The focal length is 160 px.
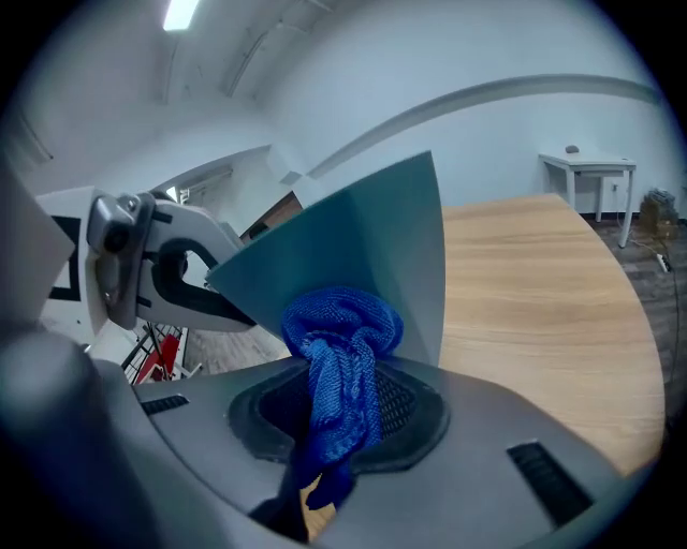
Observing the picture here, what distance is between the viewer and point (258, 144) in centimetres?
181.0

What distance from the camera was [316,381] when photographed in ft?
0.248

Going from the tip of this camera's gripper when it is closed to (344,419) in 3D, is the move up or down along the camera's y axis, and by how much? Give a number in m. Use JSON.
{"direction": "down", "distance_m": 0.018}

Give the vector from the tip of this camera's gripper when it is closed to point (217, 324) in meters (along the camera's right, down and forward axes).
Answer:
(-0.098, -0.009, 0.009)

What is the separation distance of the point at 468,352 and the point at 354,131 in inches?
88.76

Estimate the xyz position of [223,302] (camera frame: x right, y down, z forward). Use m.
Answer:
(-0.103, 0.027, 0.125)

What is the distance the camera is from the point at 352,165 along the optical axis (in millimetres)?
1972

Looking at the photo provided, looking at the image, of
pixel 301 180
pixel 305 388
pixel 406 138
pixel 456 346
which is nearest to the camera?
pixel 305 388

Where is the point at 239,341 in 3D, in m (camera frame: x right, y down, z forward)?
(-1.605, 1.093, 2.233)

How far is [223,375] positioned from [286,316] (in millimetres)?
49

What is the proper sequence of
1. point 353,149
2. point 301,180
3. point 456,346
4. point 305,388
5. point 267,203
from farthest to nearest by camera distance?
point 267,203 → point 301,180 → point 353,149 → point 456,346 → point 305,388

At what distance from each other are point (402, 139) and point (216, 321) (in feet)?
7.213

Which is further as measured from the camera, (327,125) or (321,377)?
(327,125)

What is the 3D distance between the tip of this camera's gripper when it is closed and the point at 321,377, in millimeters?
32

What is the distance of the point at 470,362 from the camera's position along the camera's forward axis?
0.194 meters

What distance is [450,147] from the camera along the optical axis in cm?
126.2

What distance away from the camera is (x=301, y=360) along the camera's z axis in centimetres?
8.6

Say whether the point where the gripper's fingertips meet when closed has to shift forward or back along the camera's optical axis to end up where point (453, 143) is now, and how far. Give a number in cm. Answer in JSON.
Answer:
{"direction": "forward", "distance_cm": 110.7}

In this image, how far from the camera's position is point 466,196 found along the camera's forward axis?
58.69 inches

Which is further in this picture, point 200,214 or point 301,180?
point 301,180

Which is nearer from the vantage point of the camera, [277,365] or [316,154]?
[277,365]

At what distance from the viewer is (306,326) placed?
98 mm

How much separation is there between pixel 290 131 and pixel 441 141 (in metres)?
2.016

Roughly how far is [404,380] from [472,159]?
84.47 inches

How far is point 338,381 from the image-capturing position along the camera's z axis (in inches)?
2.87

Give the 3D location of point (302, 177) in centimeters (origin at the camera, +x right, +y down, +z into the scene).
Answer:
(-62.5, -153.5, 236.3)

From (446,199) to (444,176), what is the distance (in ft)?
0.927
